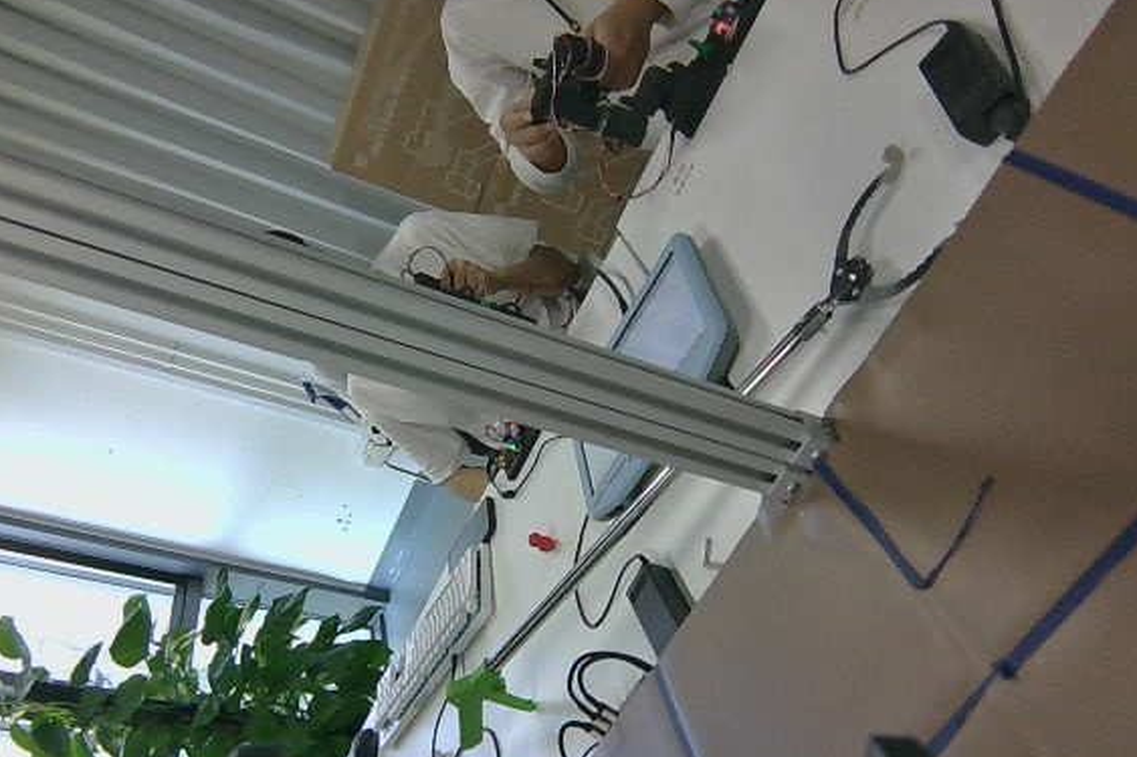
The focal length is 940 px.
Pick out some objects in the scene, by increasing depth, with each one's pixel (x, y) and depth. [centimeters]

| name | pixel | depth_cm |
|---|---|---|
| black power adapter | [972, 85] | 71.1 |
| green plastic part | [469, 693] | 111.2 |
| white keyboard | [461, 606] | 140.2 |

